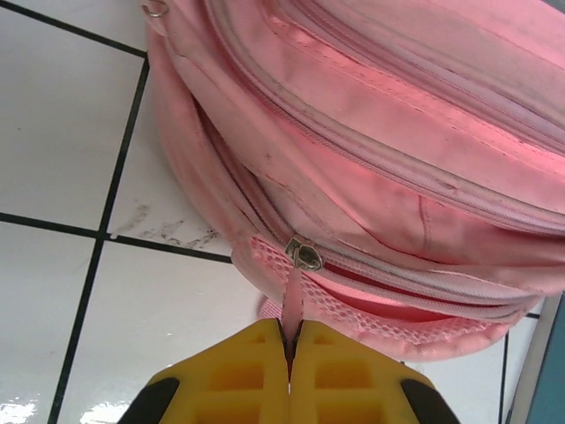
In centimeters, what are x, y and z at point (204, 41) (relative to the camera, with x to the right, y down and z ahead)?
(-3.0, -6.7, 13.4)

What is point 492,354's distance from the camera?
0.266 m

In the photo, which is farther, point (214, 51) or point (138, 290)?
point (138, 290)

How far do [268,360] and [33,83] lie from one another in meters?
0.182

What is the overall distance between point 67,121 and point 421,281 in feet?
0.607

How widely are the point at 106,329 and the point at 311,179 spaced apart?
0.417 feet

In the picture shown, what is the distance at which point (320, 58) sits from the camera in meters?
0.153

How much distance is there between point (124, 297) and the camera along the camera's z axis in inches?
7.01

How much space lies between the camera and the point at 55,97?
17.3cm

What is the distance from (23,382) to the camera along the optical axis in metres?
0.160

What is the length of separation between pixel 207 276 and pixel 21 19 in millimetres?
158

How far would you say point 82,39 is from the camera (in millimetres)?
179

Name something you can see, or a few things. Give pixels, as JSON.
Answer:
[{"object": "metal slider", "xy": [305, 253]}]

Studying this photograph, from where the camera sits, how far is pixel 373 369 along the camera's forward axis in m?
0.067

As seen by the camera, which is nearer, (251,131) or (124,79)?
(251,131)

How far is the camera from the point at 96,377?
0.561 feet

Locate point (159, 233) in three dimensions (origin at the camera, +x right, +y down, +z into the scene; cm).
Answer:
(-6.5, 1.0, 18.6)

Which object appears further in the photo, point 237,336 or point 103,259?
point 103,259
